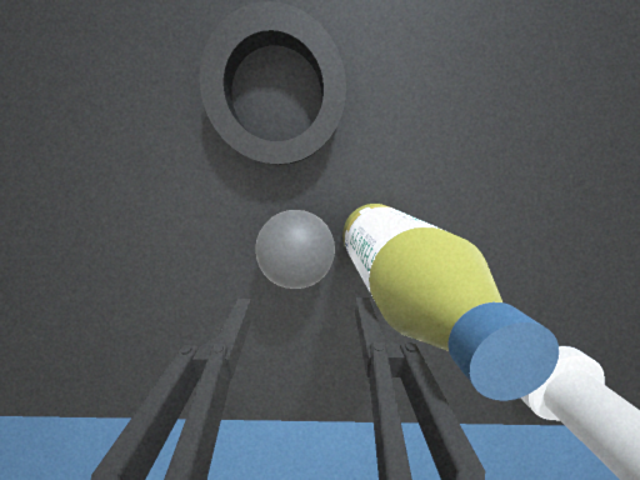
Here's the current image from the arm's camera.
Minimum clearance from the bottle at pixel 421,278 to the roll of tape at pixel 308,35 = 0.065 meters
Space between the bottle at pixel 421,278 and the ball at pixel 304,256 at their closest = 0.012 meters
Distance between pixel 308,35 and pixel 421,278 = 0.191 meters
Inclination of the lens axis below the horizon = 75 deg
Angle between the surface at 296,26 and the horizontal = 0 deg
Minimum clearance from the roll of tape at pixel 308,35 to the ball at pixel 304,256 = 0.038 meters
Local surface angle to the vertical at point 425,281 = 26 deg
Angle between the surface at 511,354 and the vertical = 90 deg
